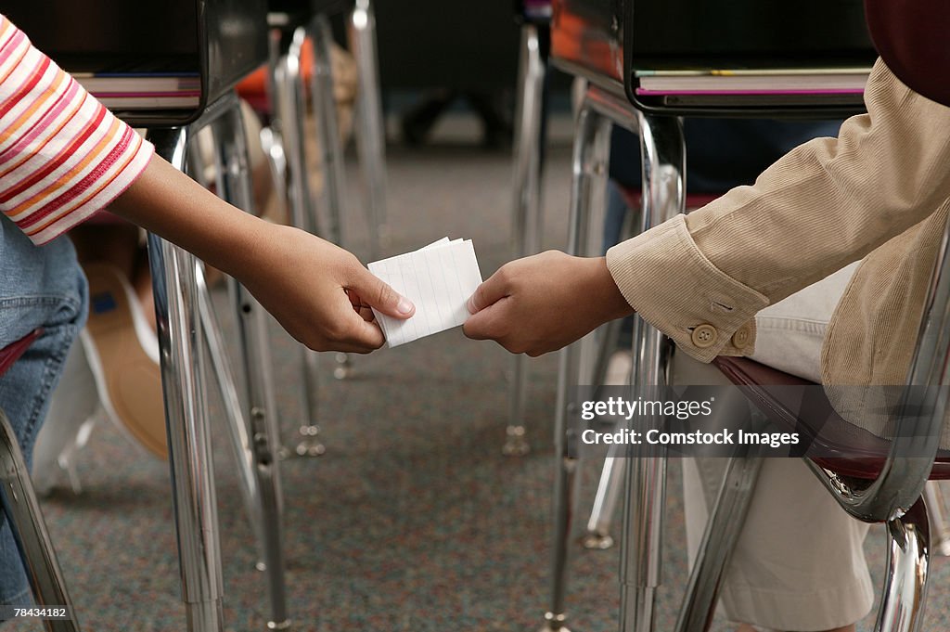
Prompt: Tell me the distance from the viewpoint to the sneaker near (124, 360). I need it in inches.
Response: 71.3 in

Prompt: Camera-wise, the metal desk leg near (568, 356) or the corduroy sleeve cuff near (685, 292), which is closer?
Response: the corduroy sleeve cuff

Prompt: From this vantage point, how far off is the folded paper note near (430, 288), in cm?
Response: 117.6 cm

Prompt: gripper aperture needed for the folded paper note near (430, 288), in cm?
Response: 7.6 cm

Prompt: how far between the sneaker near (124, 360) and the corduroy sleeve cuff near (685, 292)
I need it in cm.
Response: 92.6 cm

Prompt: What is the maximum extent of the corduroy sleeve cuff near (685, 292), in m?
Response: 0.122 m

